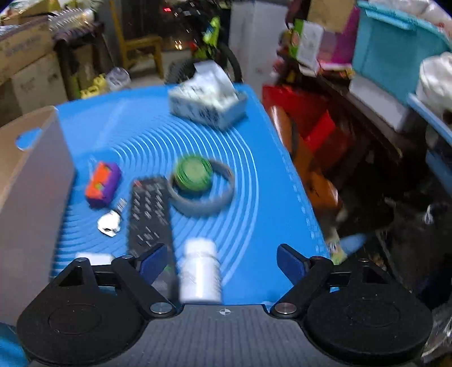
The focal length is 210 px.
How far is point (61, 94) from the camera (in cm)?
84.7
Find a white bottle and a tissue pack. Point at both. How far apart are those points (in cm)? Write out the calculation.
White bottle: at (200, 271), depth ≈ 18.1 cm
Tissue pack: at (206, 104), depth ≈ 35.1 cm
Gap across the image ≈ 23.3 cm
Depth gap = 35.1 - 18.1 = 17.0 cm
Distance = √(gap across the image² + depth gap²) = √(23.3² + 17.0²) = 28.8 cm
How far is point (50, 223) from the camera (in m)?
0.195
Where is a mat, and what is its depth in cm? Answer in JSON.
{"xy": [254, 169], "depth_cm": 31.8}
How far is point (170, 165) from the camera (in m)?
0.314
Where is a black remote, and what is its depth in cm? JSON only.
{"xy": [150, 214], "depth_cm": 23.3}
